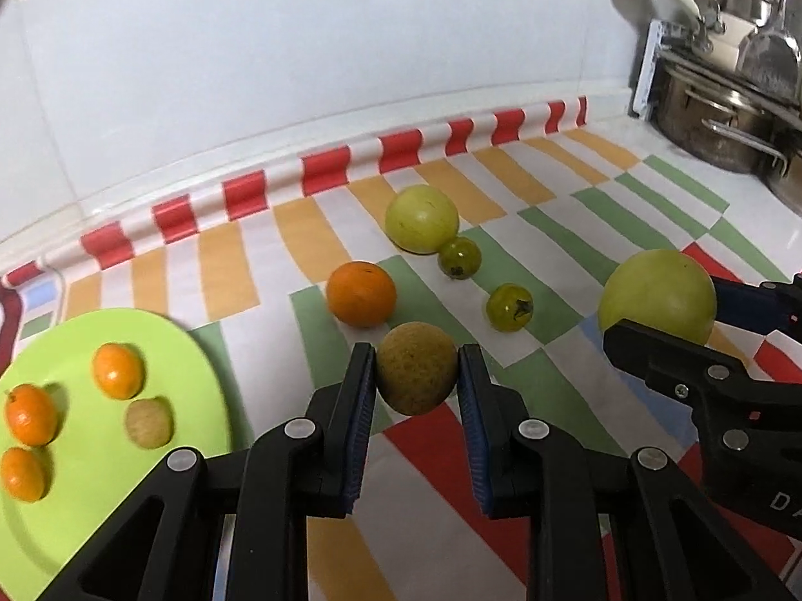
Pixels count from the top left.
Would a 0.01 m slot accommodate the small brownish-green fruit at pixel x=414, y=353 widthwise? No.
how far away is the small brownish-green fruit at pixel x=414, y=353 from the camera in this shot 0.108 m.
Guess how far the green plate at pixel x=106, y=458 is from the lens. 0.151 m.
